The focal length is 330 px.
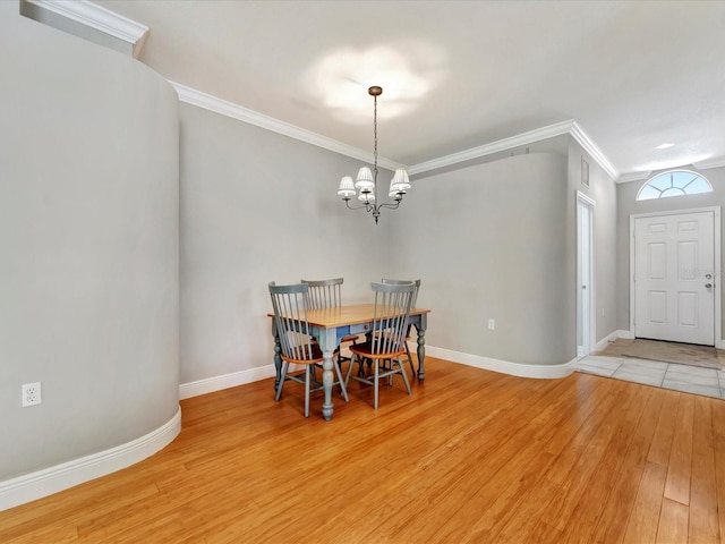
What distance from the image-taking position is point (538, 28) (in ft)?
7.24

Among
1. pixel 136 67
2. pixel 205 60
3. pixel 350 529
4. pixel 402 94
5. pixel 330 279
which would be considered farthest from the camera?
pixel 330 279

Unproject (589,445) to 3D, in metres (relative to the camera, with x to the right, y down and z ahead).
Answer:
(1.53, 1.17, 2.20)

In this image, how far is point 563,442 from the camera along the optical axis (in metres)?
2.24

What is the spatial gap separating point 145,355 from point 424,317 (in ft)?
7.98

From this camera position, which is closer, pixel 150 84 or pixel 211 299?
pixel 150 84

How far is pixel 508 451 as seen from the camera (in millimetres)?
2123

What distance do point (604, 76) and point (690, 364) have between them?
12.1ft

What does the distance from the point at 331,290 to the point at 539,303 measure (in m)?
2.40

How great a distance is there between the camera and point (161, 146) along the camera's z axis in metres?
2.21

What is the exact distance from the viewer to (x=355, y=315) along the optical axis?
116 inches

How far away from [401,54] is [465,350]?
129 inches

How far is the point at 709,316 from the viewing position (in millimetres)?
4922

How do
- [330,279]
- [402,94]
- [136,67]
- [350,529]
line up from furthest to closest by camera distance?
[330,279], [402,94], [136,67], [350,529]

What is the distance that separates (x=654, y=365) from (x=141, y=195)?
5.58 m

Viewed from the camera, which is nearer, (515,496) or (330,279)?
(515,496)

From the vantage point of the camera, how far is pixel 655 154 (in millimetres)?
4605

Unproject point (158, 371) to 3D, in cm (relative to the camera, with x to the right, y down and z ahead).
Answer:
(-135, 65, 215)

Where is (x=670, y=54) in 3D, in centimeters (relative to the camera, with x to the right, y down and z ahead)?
(232, -164, 246)

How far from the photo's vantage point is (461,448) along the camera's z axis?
7.11 feet

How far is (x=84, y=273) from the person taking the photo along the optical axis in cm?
186

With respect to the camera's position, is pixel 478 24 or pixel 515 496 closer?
pixel 515 496

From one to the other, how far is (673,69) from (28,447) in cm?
502
